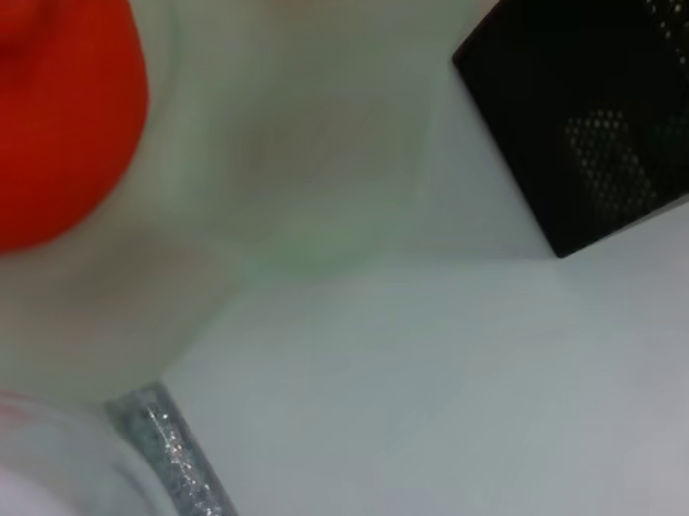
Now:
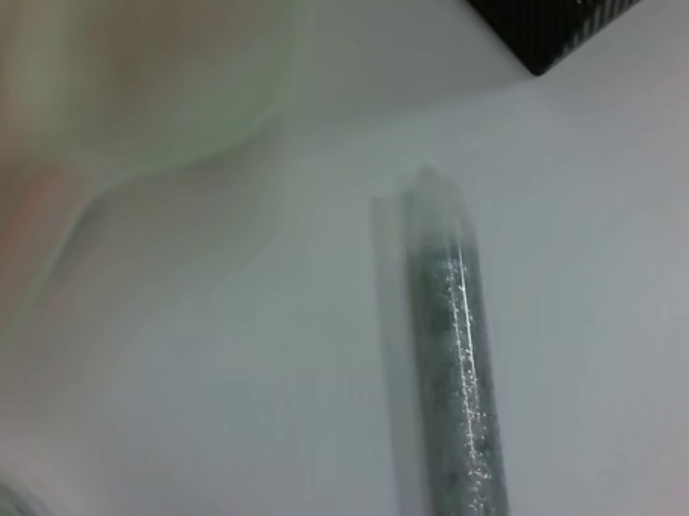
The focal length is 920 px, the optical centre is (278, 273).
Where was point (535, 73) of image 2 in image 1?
[558, 256]
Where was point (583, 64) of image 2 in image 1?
[597, 258]
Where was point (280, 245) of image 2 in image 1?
[336, 343]
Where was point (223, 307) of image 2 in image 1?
[281, 382]
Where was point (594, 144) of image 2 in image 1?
[592, 323]
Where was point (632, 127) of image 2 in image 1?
[623, 318]
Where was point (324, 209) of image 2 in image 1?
[376, 322]
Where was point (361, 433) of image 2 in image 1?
[368, 511]
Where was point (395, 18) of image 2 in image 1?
[462, 184]
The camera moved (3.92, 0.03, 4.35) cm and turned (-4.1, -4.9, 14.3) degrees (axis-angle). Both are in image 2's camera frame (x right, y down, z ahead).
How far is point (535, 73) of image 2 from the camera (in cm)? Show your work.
In image 1: (558, 256)
Lens distortion: small
Corrected for the turn = (558, 256) rotated by (4.1, 4.9, -14.3) degrees = (626, 108)
Parallax in x = 626 − 535 = 91 px
Pixels from centre = 626 − 278 = 348 px
Depth = (focal length × move right − pixels from centre × move ahead) / parallax = (920 × 3.92 − 348 × 4.35) / 91 = (3606.4 − 1513.8) / 91 = 2092.6 / 91 = 23.0 cm
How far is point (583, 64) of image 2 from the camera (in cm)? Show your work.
In image 1: (597, 258)
Lens distortion: small
Corrected for the turn = (597, 258) rotated by (4.1, 4.9, -14.3) degrees = (667, 99)
Parallax in x = 667 − 583 = 84 px
Pixels from centre = 667 − 278 = 389 px
Depth = (focal length × move right − pixels from centre × move ahead) / parallax = (920 × 3.92 − 389 × 4.35) / 84 = (3606.4 − 1692.15) / 84 = 1914.25 / 84 = 22.8 cm
